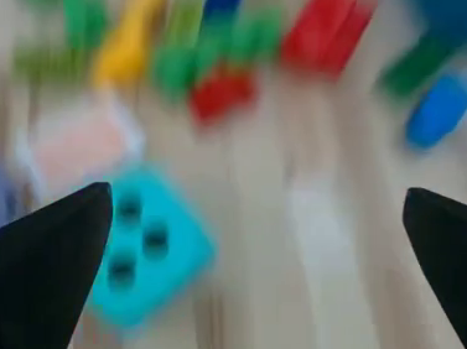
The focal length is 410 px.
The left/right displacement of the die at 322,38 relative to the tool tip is 0.081 m to the right.
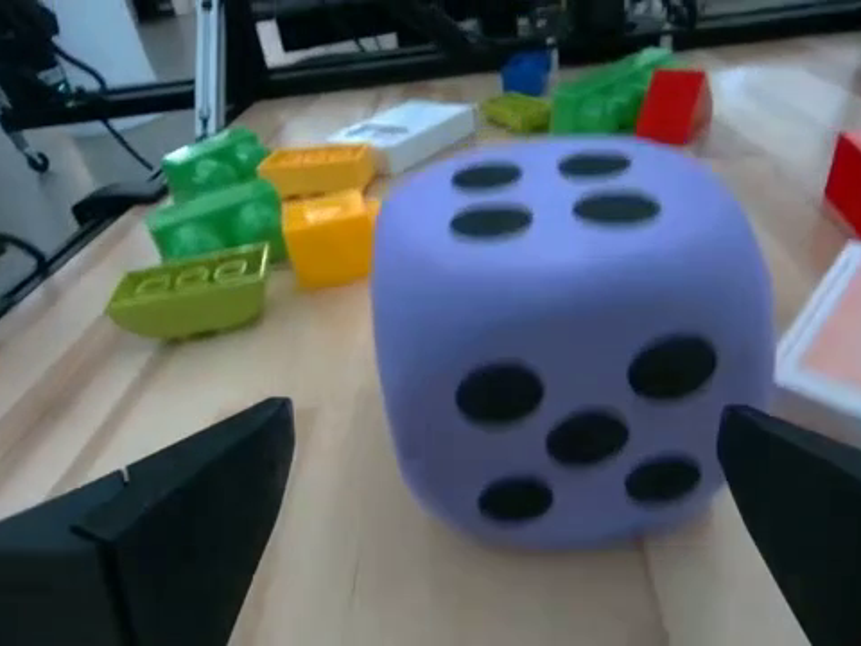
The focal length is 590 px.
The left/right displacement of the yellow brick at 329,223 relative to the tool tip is 0.066 m to the left.
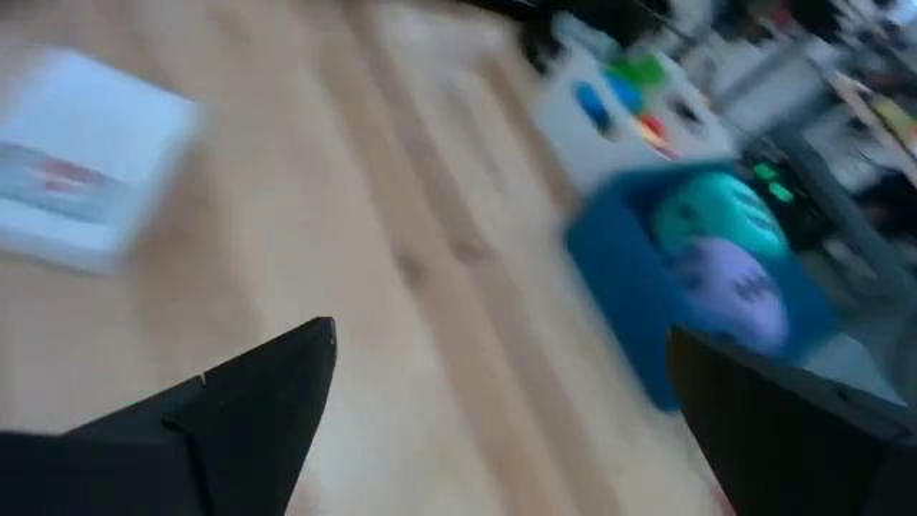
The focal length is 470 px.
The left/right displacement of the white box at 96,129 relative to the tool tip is 0.171 m to the left.
